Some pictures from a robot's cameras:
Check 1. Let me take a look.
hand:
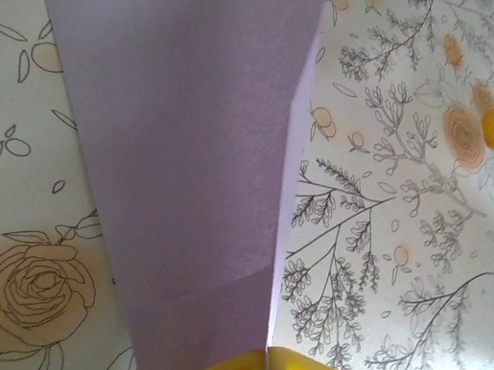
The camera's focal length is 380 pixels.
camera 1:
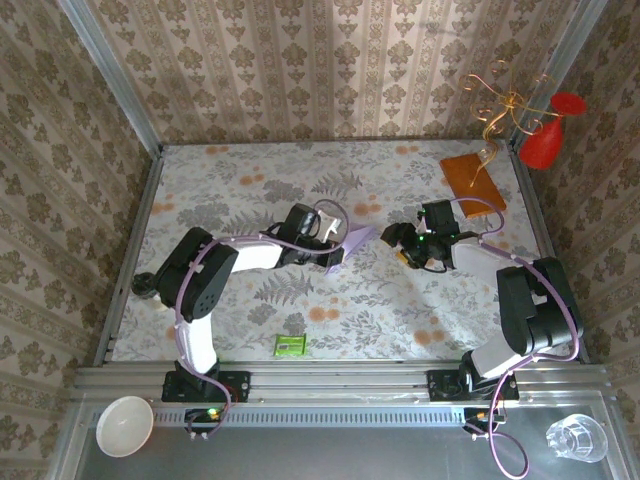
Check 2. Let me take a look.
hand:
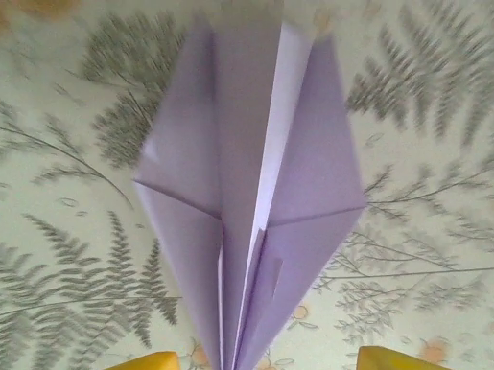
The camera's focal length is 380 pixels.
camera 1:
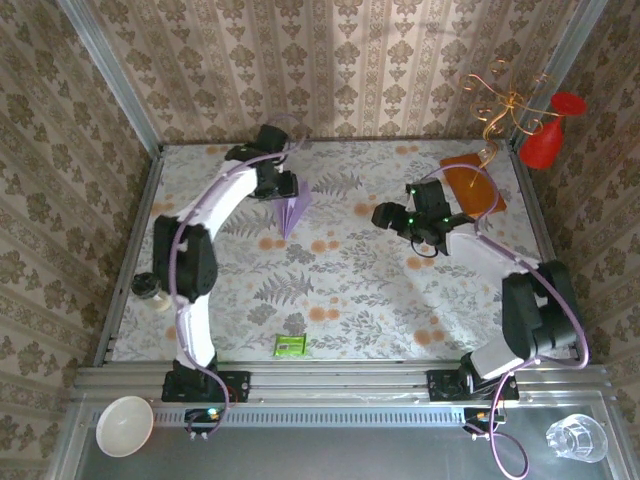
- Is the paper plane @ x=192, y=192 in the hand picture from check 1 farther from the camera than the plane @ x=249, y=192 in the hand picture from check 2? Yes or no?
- No
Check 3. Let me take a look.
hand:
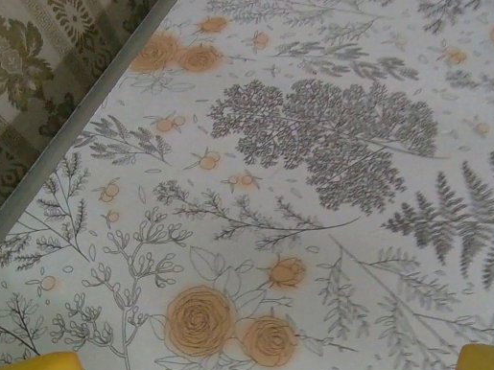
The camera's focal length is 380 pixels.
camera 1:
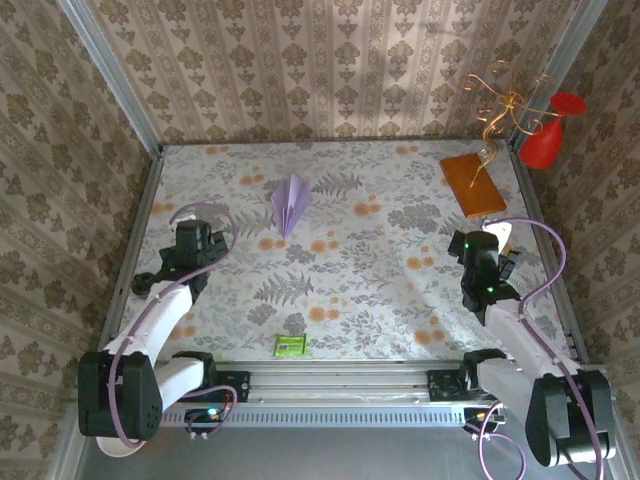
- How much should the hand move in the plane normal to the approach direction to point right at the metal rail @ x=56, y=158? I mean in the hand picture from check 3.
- Left 152 mm / up 1 mm
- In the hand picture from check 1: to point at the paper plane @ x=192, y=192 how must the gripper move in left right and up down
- Left 23 mm / up 32 mm
